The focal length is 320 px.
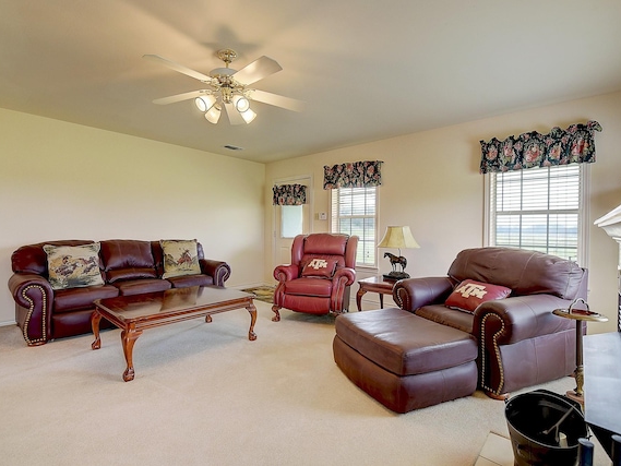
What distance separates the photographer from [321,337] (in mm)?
3355

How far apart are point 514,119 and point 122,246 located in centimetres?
496

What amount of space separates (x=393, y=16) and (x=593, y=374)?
207cm

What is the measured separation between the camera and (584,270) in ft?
8.28

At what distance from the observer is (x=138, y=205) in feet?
15.3

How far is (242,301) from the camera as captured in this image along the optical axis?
312cm

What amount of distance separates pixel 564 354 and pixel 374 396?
1480 mm

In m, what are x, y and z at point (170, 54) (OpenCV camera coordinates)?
(-1.04, -1.33, 2.35)

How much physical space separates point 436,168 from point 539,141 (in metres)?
1.10

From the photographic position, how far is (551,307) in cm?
226

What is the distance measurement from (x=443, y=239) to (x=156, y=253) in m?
3.89

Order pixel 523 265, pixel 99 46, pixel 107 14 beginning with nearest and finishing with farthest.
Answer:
pixel 107 14, pixel 99 46, pixel 523 265

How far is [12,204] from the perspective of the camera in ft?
11.9

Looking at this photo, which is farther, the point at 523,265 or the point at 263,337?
the point at 263,337

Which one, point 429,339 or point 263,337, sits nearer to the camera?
point 429,339

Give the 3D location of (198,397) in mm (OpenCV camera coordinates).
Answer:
(-764, 1116, 2144)

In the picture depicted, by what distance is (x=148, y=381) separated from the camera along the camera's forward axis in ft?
7.76

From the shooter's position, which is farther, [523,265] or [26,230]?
[26,230]

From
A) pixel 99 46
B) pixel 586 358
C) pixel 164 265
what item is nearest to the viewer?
pixel 586 358

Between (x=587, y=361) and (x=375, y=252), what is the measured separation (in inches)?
134

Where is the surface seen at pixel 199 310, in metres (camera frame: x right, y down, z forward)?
(-0.99, 0.69, 2.81)

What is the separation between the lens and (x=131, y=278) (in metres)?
3.94

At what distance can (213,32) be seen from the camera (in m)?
2.09
